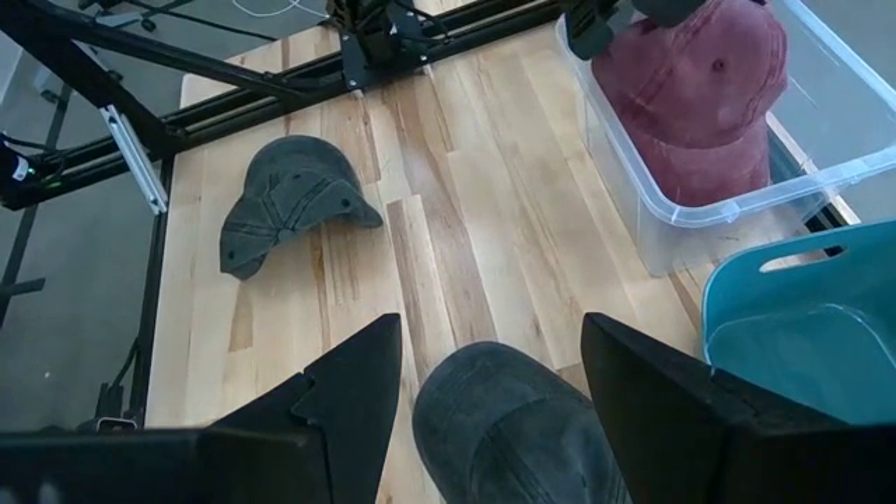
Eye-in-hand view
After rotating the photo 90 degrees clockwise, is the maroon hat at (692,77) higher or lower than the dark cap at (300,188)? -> lower
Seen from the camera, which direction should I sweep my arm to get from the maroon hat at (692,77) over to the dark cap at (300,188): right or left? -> left
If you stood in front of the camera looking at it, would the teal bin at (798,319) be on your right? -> no
